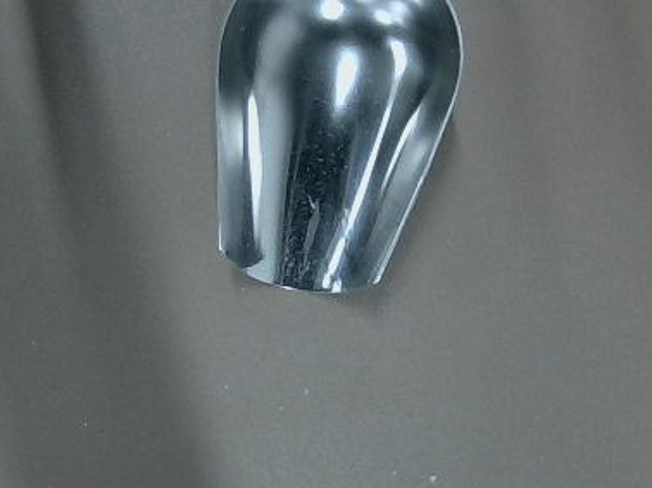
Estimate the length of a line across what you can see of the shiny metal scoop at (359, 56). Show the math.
Real size ≈ 9.8 cm
Edges: (222, 39), (460, 69)
Apparent size = √((460 - 222)² + (69 - 39)²) = 240 px
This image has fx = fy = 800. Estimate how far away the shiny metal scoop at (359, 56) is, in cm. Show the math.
Distance from the camera = focal length × real size / apparent size = 800 × 9.8 / 240 = 32.7 cm
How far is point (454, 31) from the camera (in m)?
0.322
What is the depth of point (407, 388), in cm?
35.7
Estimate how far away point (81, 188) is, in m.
0.359
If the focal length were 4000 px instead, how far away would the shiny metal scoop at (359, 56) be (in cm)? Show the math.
Distance from the camera = focal length × real size / apparent size = 4000 × 9.8 / 240 = 163.3 cm
